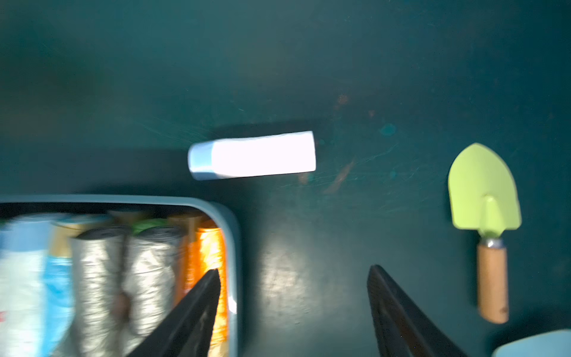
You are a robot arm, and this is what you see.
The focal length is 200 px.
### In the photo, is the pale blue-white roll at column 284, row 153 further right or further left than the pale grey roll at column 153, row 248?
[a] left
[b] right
[b] right

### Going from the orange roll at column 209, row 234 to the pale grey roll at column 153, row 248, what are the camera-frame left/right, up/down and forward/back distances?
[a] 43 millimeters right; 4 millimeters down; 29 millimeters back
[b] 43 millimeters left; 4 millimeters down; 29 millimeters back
[b] 43 millimeters left; 4 millimeters down; 29 millimeters back

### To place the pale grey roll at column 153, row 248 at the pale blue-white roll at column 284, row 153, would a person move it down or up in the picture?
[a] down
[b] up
[b] up

